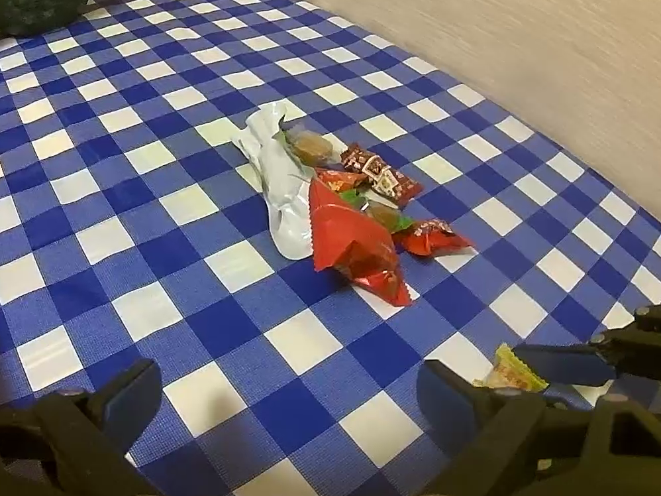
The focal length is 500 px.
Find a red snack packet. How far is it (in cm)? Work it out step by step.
Position in the image: (353, 244)
Edges: (339, 270), (375, 221)
Size in pixels = sqrt((375 - 339)**2 + (270 - 221)**2) = 61 px
True size ~ 3.0 cm
Distance = focal length * true size / size in pixels = 500 * 3.0 / 61 = 24.6 cm
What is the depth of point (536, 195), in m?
0.325
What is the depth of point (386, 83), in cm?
41.1
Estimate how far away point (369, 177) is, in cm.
30.4
